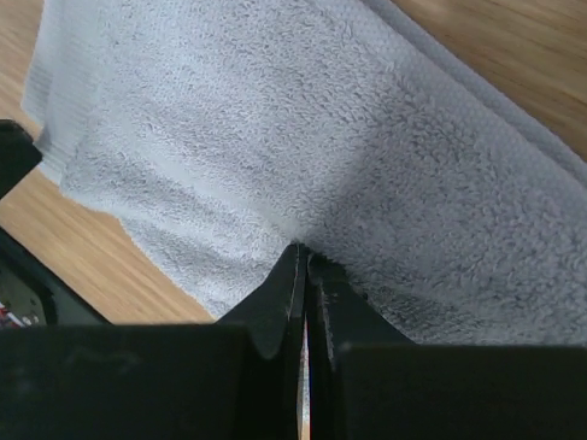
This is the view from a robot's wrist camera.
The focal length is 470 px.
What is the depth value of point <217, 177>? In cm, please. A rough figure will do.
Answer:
Maybe 14 centimeters.
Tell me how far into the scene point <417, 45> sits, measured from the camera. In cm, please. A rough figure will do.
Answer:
10 centimeters, roughly.
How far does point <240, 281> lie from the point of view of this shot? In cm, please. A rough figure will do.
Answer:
16 centimeters from the camera.
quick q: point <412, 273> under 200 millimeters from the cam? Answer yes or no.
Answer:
Yes
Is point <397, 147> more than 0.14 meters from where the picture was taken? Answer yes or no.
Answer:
No
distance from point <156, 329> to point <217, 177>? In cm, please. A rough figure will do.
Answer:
The distance is about 11 centimeters.
